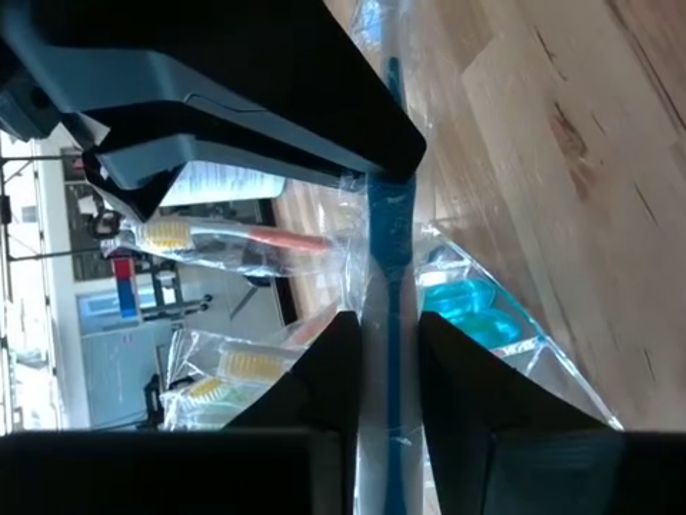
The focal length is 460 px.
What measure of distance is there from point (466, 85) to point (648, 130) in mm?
115

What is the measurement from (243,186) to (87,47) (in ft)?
1.62

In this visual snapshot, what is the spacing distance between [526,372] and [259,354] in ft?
0.45

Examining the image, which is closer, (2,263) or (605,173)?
(605,173)

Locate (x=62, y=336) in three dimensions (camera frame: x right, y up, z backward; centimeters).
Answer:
(-240.6, -67.9, -392.3)

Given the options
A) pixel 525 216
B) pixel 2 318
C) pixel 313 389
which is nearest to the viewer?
pixel 313 389

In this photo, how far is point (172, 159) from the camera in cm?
12.7

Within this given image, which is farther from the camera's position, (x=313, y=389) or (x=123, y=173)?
(x=123, y=173)

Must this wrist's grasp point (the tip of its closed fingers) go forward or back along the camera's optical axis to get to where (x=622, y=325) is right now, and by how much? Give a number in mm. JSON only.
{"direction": "forward", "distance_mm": 96}

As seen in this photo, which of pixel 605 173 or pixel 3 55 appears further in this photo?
pixel 605 173

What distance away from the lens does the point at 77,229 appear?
4069mm

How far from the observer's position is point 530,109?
0.23 metres

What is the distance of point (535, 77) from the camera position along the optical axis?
9.06 inches

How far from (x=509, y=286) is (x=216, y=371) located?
16.7 cm

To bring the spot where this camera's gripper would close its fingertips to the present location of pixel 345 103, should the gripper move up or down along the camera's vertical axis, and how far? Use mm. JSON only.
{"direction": "up", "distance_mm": 53}

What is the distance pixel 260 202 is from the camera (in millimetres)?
647

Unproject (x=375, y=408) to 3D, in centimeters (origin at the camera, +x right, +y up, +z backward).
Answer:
(0.6, -2.9, -9.0)

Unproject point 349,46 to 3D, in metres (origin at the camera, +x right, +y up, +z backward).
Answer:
(0.001, 0.045, -0.100)

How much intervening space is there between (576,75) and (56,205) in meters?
4.63

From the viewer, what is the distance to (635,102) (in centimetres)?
18.8

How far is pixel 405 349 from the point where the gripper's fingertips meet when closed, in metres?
0.02

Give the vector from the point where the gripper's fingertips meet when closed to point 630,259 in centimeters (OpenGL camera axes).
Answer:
(11.4, 1.9, -8.9)

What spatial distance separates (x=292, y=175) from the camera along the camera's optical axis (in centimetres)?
12.1

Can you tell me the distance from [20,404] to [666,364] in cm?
469.9

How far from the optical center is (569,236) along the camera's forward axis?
8.87 inches

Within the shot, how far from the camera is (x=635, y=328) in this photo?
0.20 meters

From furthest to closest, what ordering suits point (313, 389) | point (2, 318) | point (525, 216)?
point (2, 318) > point (525, 216) > point (313, 389)
